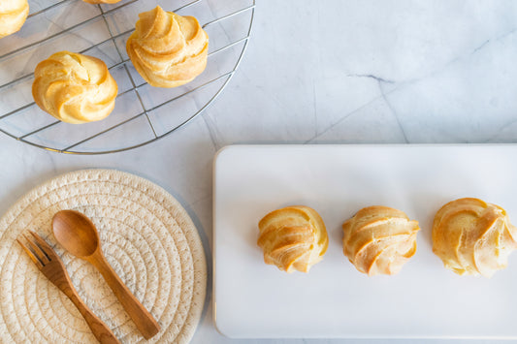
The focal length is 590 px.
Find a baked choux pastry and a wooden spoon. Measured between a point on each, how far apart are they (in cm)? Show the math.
Baked choux pastry: at (74, 87), depth ≈ 44.7 cm
Wooden spoon: at (92, 253), depth ≈ 50.3 cm
Difference in the image plane ≈ 13.4 cm
Depth difference = 50.3 − 44.7 = 5.6 cm
Straight-line distance = √(difference in the image plane² + depth difference²) = √(13.4² + 5.6²) = 14.5 cm
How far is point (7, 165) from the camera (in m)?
0.515
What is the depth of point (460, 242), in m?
0.466
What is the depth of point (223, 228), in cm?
50.0
